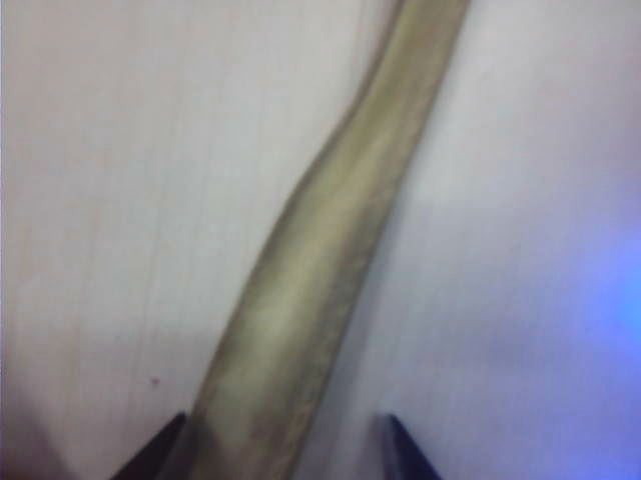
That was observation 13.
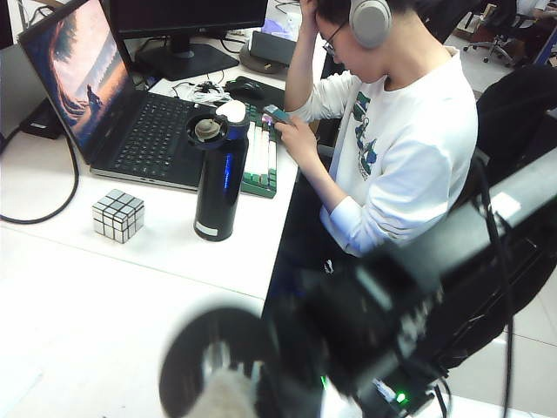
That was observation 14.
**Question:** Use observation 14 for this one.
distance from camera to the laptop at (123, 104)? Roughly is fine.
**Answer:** About 97 cm.

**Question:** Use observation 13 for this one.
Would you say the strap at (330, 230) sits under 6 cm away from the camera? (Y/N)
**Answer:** N

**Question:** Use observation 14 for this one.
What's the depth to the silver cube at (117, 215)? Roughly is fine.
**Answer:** 64 cm.

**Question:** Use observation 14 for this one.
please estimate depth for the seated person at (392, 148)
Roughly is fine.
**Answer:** Maybe 84 cm.

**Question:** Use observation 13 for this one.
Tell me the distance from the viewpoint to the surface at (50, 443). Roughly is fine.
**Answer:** Its depth is about 10 cm.

